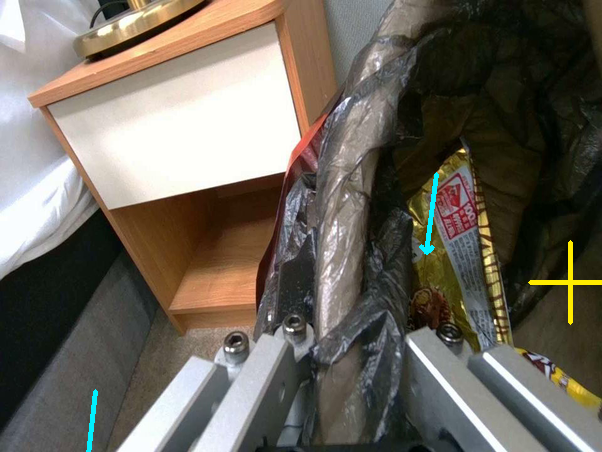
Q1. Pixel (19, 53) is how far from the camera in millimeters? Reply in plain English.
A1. Pixel (19, 53) lies at roughly 380 mm from the camera.

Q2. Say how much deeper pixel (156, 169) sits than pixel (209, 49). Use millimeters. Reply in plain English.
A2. The depth of pixel (156, 169) exceeds that of pixel (209, 49) by 117 mm.

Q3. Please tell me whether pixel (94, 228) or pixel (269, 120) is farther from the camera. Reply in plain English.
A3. Checking pixel (94, 228) against pixel (269, 120), the farther from the camera turns out to be pixel (94, 228).

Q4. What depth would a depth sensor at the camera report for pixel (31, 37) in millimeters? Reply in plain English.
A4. The depth of pixel (31, 37) is 392 mm.

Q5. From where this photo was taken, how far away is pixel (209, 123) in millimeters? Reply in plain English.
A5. The estimated depth of pixel (209, 123) from the camera is 391 mm.

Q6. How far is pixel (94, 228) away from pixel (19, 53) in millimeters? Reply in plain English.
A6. Going straight from pixel (94, 228) to pixel (19, 53) covers 233 mm.

